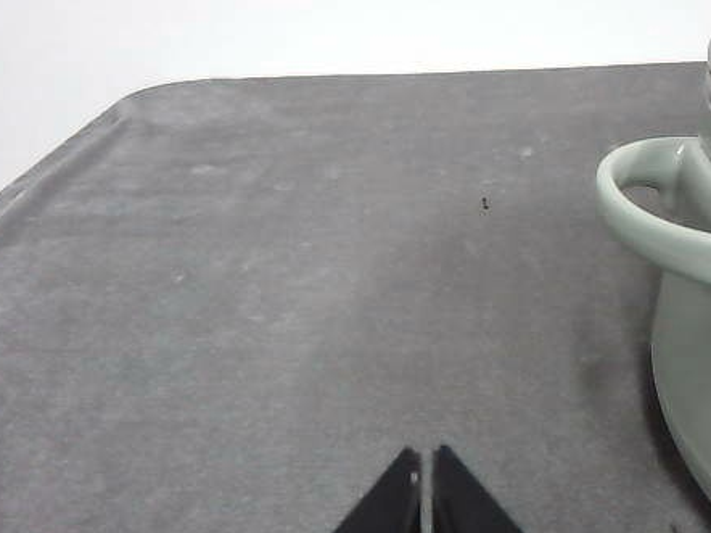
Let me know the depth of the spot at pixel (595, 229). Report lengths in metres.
0.427 m.

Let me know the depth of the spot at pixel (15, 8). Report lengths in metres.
0.755 m.

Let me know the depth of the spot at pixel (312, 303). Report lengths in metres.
0.393 m.

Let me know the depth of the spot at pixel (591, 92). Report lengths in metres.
0.641 m.

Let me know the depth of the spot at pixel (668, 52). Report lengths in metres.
0.684 m.

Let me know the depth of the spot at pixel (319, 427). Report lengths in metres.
0.310 m.

